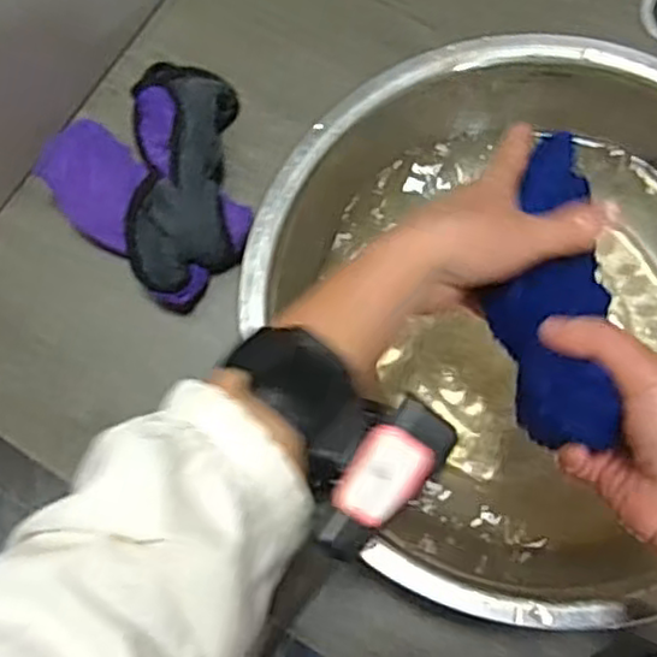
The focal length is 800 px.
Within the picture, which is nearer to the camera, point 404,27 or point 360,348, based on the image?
point 360,348

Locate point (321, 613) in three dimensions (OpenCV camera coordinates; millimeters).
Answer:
(-4, 172, 491)

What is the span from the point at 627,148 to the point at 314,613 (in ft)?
1.180

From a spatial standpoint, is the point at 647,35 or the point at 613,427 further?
the point at 647,35

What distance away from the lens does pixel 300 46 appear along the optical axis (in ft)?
1.979

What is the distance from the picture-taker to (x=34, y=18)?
53.7 cm

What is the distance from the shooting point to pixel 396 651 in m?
0.494

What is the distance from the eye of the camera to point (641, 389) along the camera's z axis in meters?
0.322

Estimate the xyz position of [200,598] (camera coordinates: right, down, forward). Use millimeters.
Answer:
(-41, 87, 262)

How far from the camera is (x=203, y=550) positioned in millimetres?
257

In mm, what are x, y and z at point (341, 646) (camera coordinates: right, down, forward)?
(8, 194, 493)

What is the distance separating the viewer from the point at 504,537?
474 mm

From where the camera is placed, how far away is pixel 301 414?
304mm

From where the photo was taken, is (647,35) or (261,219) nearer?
(261,219)

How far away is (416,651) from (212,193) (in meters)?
0.316

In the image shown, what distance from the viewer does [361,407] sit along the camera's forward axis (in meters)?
0.327

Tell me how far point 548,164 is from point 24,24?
0.362 metres

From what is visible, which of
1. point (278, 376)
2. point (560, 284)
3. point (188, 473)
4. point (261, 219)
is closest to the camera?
point (188, 473)

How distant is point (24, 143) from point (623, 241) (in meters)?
0.422

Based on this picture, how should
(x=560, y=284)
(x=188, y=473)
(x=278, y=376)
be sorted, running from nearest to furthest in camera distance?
(x=188, y=473) < (x=278, y=376) < (x=560, y=284)

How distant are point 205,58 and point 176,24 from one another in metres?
0.036

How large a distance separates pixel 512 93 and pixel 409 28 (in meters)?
0.117

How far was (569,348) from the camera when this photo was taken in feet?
1.101
